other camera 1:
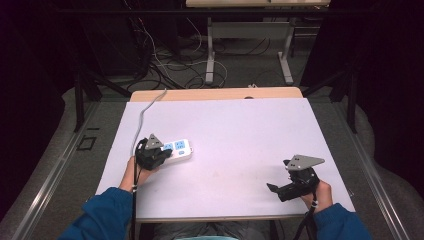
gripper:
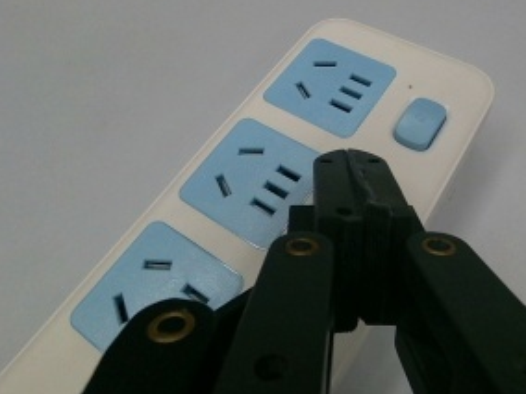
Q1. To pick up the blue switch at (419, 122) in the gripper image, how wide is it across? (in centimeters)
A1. I'd put it at 1.2 centimetres.

